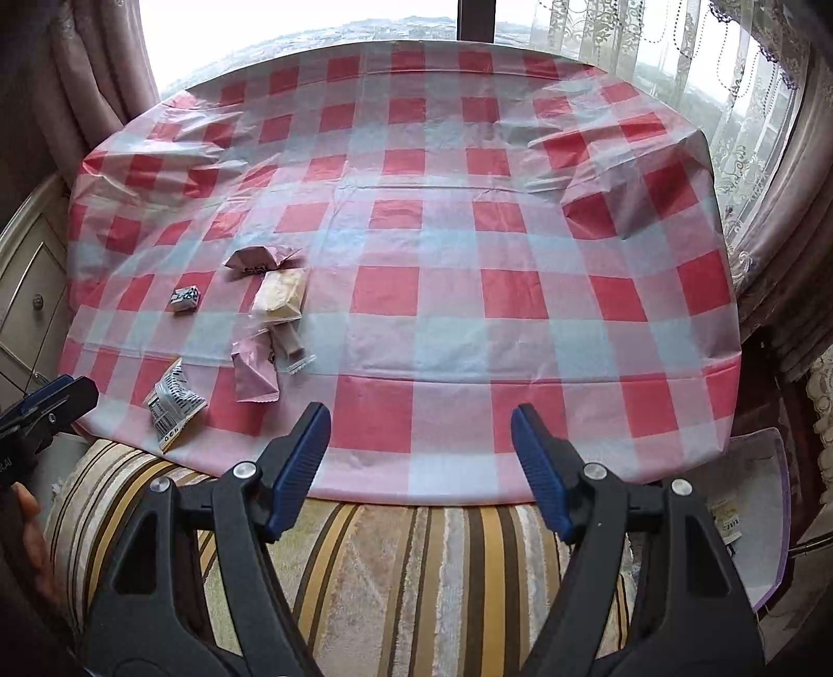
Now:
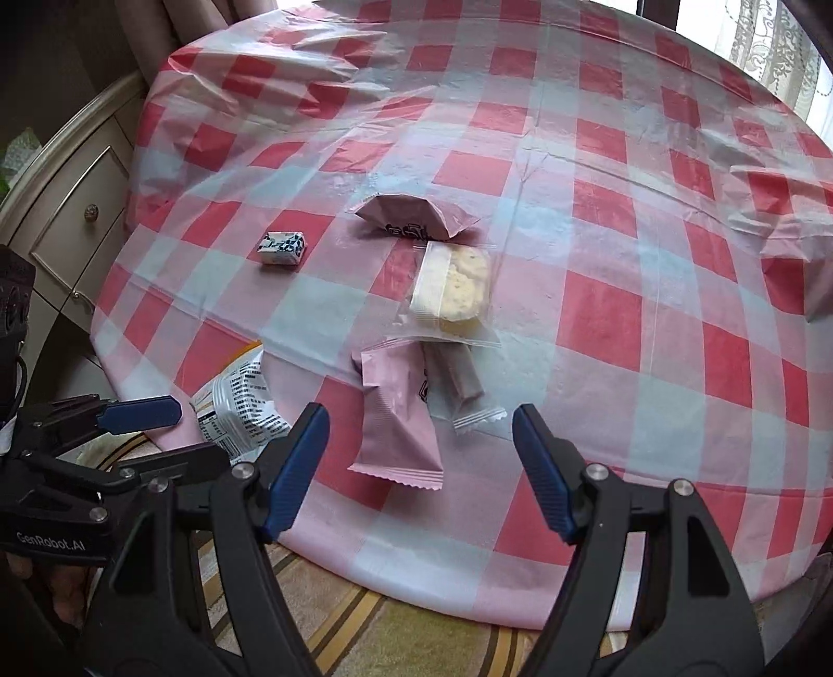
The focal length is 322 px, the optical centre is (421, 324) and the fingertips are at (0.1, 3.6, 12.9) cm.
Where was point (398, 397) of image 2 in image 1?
[250, 357]
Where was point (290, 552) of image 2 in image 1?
[197, 472]
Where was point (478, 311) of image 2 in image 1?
[288, 301]
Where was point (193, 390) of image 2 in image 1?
[143, 399]
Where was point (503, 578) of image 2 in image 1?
[340, 465]
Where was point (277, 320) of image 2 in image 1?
[188, 343]
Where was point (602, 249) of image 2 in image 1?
[387, 245]
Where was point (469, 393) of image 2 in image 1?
[292, 350]
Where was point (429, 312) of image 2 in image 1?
[261, 308]
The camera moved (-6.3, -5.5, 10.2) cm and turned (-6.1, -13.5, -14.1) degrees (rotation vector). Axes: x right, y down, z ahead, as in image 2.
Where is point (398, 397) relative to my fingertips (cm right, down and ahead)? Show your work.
Same point in image 1: (250, 357)
Lens distortion: significant, but it mostly cancels in the depth
With the camera's turn undone = (250, 357) rotated by (6.1, 13.5, 14.1) degrees = (339, 291)
Parallax in y = 291 - 397 = -106 px
Pixels from centre = 291 - 324 = -33 px
Depth = (focal length * move down - pixels from centre * move ahead) / parallax = (322 * (-5.5) - (-33) * 10.2) / (-106) = (-1771 - (-336.6)) / (-106) = -1434.4 / (-106) = 13.5 cm
Right of the camera = (x - centre x) * depth / focal length = (398 - 421) * 13.5 / 322 = -1.0 cm
Down from the camera = (y - centre y) * depth / focal length = (397 - 324) * 13.5 / 322 = 3.1 cm
From the fingertips = (right, down, depth) - fingertips = (-1.0, 3.1, 13.5) - (0.1, 3.6, 12.9) = (-1.1, -0.5, 0.6) cm
Would closing now pinch that exact spot? maybe
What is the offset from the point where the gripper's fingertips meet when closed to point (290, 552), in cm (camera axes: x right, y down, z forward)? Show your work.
Same point in image 1: (197, 472)
Lens distortion: too large to triangulate
Estimated depth ≈ 11.5 cm
Right of the camera ≈ -6.3 cm
Down from the camera ≈ 10.9 cm
From the fingertips = (right, down, depth) - fingertips = (-6.3, 10.9, 11.5) - (0.1, 3.6, 12.9) = (-6.4, 7.3, -1.4) cm
Would closing now pinch that exact spot? no
